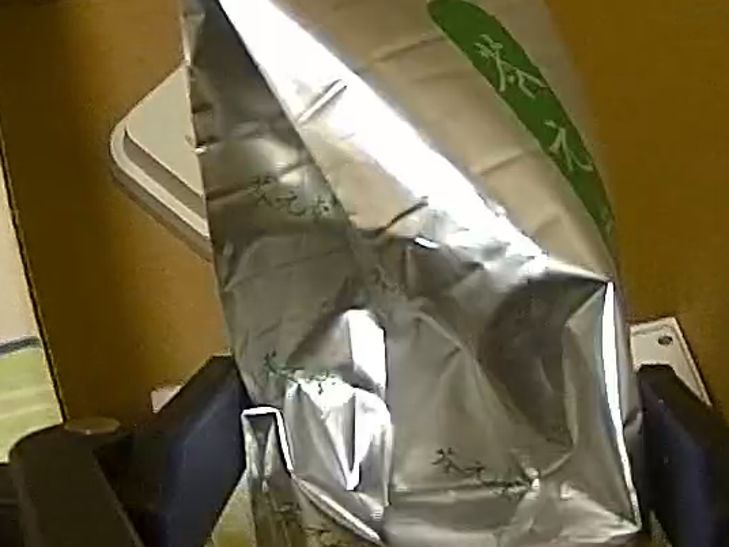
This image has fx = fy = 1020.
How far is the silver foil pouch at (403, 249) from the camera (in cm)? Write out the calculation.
True size ≈ 5.6 cm
Endpoints: (217, 271), (611, 225)
Size in the image = √((611 - 217)² + (271 - 225)²) = 397 px
Depth = focal length · true size / size in the image = 1020 · 5.6 / 397 = 14.4 cm
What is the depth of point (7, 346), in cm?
30.5
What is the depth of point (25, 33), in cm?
35.8
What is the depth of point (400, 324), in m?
0.132
